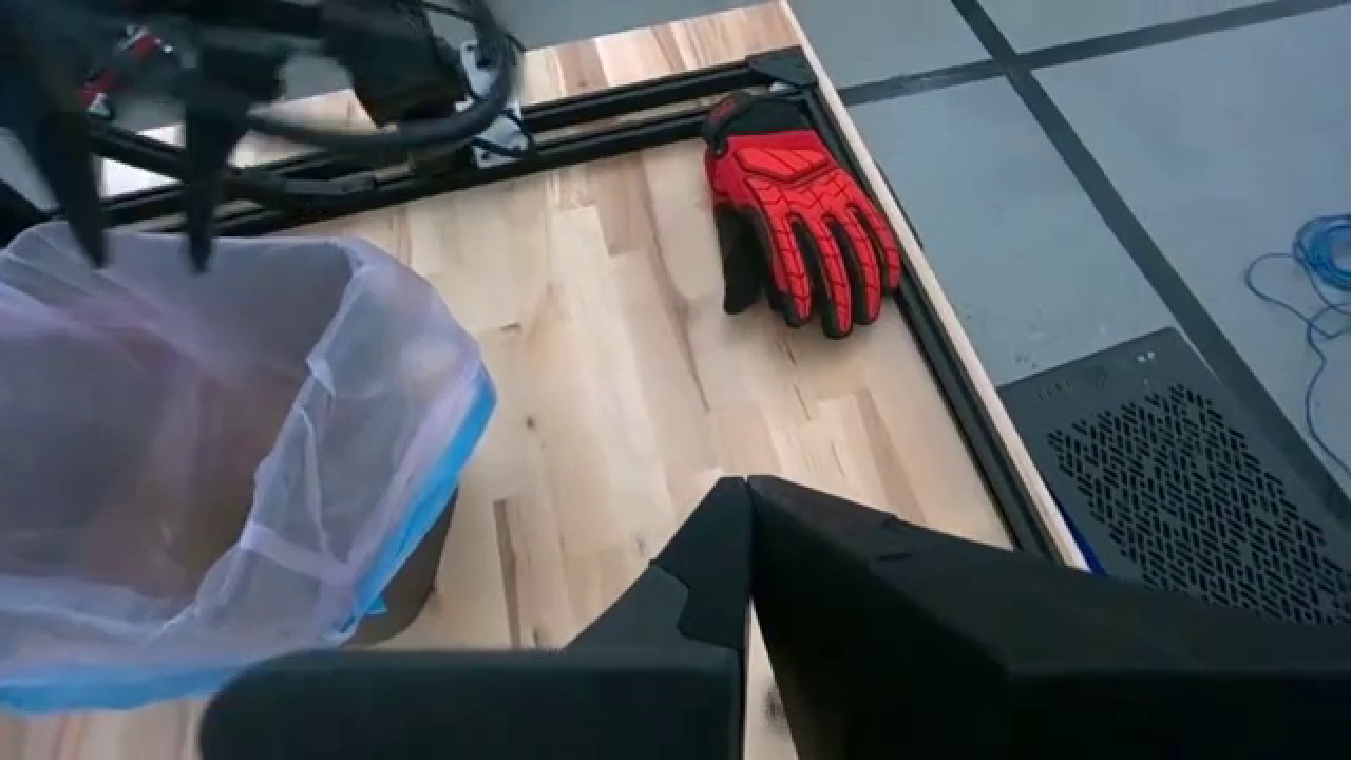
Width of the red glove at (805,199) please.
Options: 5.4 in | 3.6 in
5.4 in

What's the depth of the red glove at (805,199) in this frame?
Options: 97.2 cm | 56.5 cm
56.5 cm

